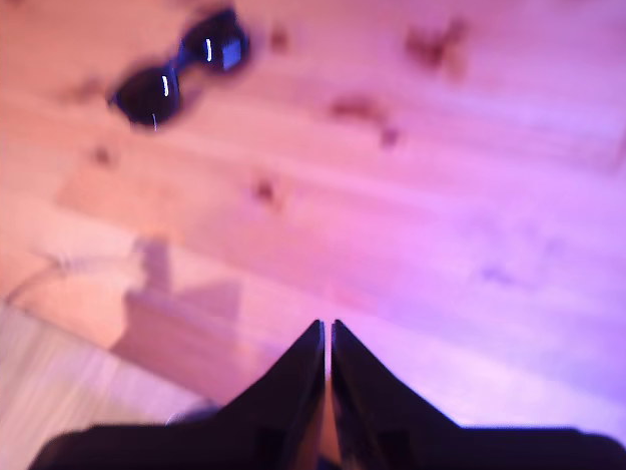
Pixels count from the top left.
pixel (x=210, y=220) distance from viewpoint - 34.6 centimeters.
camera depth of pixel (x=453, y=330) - 27.4 centimeters.
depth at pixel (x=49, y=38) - 48.1 centimeters.
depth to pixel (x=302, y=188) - 33.9 centimeters.
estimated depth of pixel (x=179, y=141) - 38.4 centimeters.
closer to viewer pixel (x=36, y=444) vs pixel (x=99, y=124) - Pixel (x=36, y=444).
